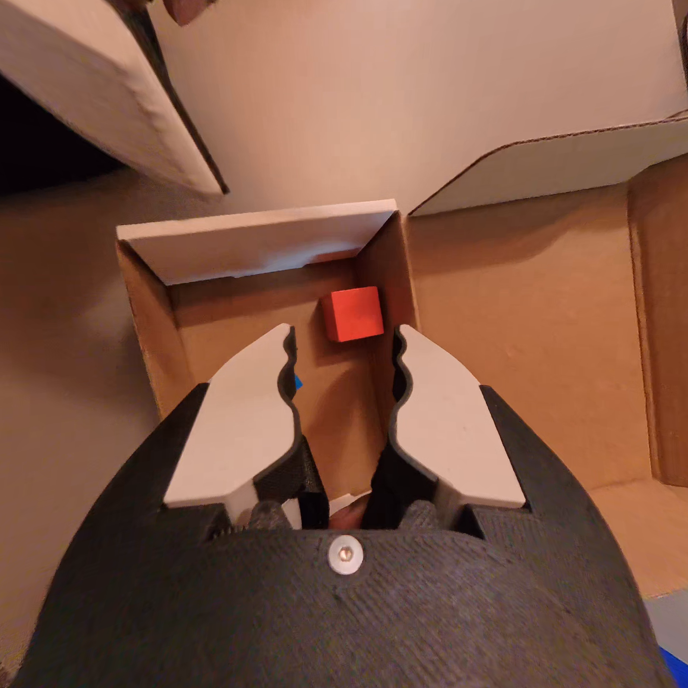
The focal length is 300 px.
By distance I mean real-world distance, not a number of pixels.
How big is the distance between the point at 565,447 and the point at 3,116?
27.2cm

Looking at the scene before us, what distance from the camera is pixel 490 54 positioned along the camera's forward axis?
0.654 ft

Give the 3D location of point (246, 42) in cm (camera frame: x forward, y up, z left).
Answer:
(15.9, 15.6, 5.1)

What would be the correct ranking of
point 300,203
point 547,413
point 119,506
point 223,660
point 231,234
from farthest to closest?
point 300,203, point 547,413, point 231,234, point 119,506, point 223,660

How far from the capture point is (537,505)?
61 millimetres

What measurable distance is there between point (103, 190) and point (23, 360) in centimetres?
8.7

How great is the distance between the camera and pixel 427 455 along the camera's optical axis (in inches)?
2.77

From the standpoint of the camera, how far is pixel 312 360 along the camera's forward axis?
174mm

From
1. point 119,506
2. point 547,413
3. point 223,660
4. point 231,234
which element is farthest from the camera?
point 547,413

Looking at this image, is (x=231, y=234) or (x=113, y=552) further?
(x=231, y=234)

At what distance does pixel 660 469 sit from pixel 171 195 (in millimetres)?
271

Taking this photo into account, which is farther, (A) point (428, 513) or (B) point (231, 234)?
(B) point (231, 234)

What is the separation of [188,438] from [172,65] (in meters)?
0.183

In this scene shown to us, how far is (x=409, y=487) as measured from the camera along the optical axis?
0.071 m

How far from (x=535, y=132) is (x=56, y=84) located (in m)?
0.266

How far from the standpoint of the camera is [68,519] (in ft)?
0.475

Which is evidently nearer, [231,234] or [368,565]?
[368,565]

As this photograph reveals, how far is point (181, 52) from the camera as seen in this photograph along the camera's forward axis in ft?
0.496

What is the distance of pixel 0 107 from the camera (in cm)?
11.8

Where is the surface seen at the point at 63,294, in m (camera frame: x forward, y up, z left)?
(0.141, 0.023, 0.131)

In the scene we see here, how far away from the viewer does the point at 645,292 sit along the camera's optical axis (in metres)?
0.135

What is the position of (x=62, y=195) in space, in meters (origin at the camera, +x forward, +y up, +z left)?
(0.140, 0.068, 0.129)

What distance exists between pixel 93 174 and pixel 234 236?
0.087m
